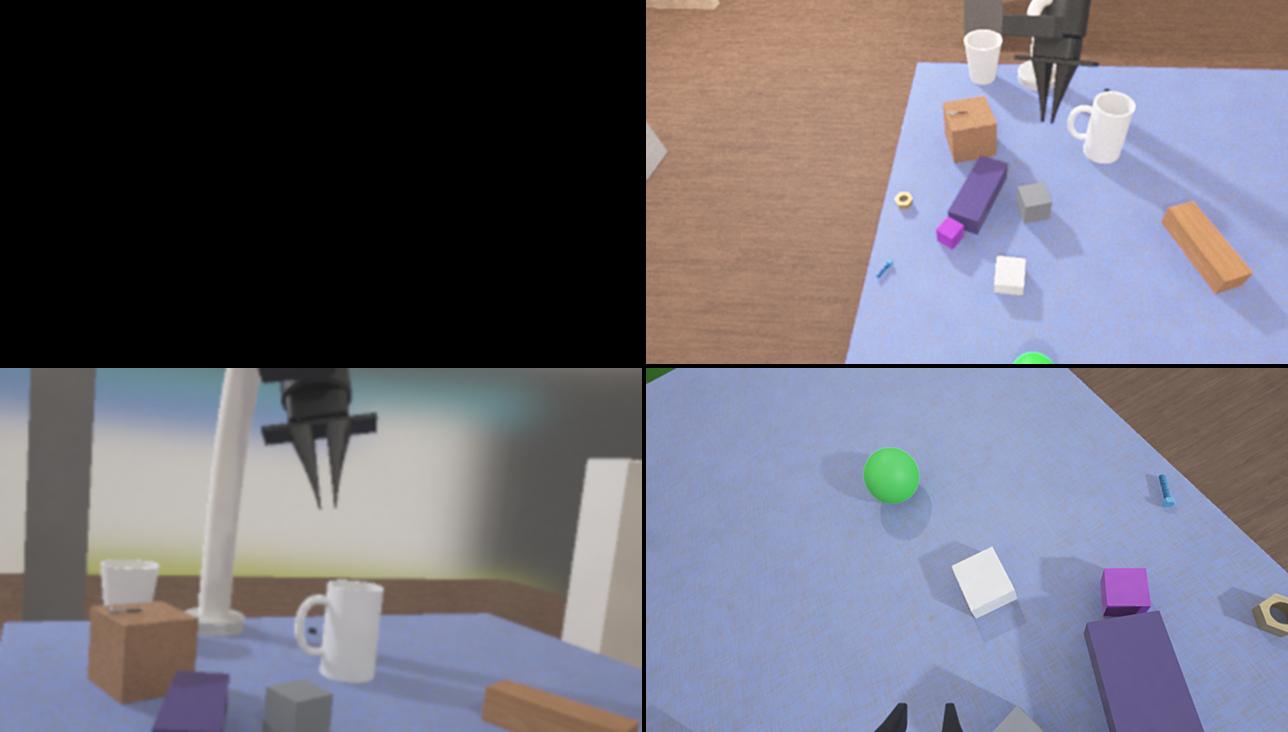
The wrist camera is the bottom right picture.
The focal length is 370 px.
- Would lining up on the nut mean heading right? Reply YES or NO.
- YES
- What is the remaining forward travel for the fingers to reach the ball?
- 10.1 inches
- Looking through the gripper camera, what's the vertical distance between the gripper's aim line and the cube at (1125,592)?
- Up 0.1 inches
